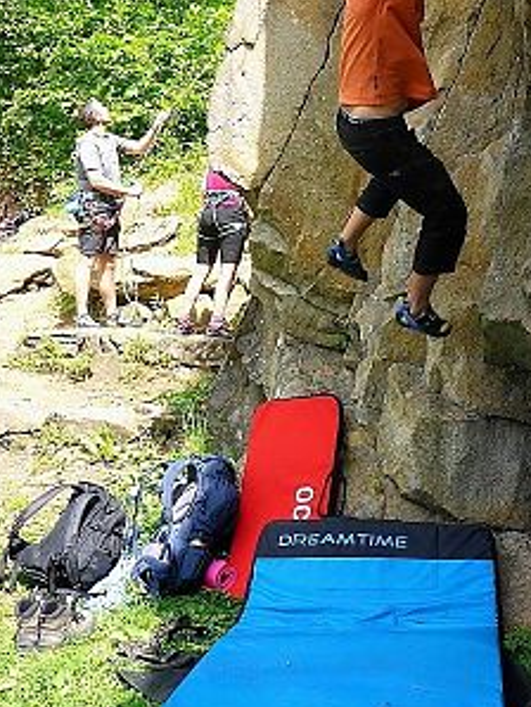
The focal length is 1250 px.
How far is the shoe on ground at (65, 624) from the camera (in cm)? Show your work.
Opposite edges: (38, 621), (95, 621)
Real size ≈ 28.5 cm
Size in pixels = 95 - 38 = 57 px
Distance = focal length × real size / size in pixels = 1250 × 28.5 / 57 = 625.0 cm
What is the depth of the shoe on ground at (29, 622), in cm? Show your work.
Opposite edges: (28, 593), (27, 652)
Real size ≈ 29.1 cm
Size in pixels = √((28 - 27)² + (652 - 593)²) = 59 px
Distance = focal length × real size / size in pixels = 1250 × 29.1 / 59 = 616.5 cm
